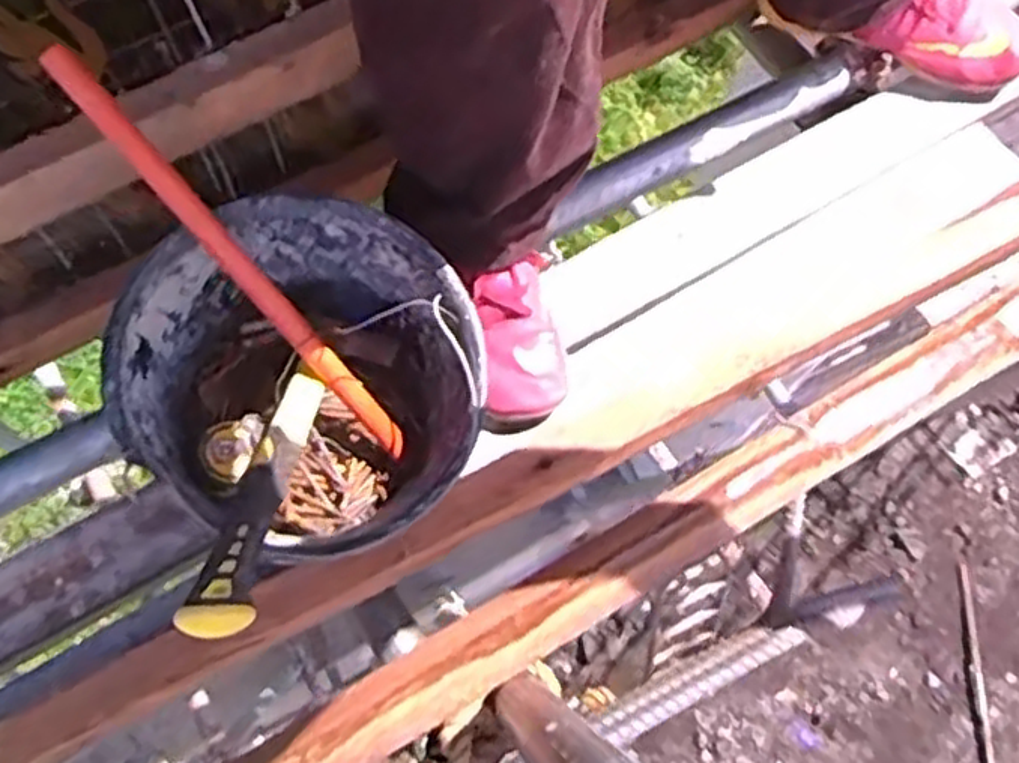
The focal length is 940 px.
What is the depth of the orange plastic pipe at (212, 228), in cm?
68.2
